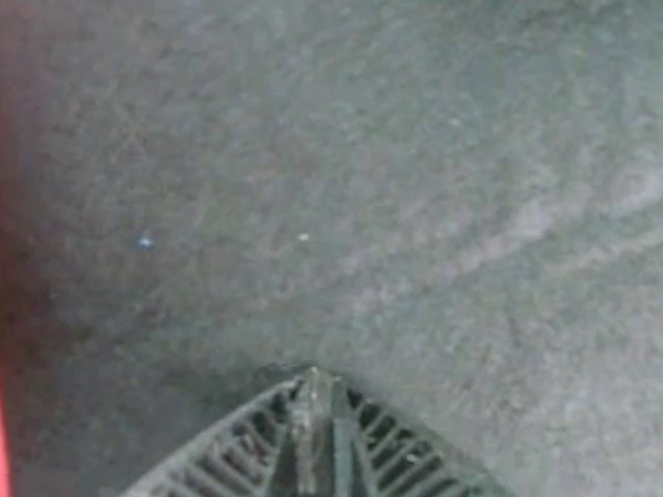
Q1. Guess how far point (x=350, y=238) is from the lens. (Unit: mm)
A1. Roughly 134 mm.

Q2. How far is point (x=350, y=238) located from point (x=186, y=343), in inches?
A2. Roughly 1.4 in.

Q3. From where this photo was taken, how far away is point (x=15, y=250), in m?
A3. Roughly 0.140 m.

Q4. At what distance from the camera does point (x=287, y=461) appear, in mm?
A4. Roughly 111 mm.

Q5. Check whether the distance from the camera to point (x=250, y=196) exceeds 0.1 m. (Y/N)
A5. Y.

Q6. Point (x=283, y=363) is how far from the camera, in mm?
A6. Roughly 132 mm.

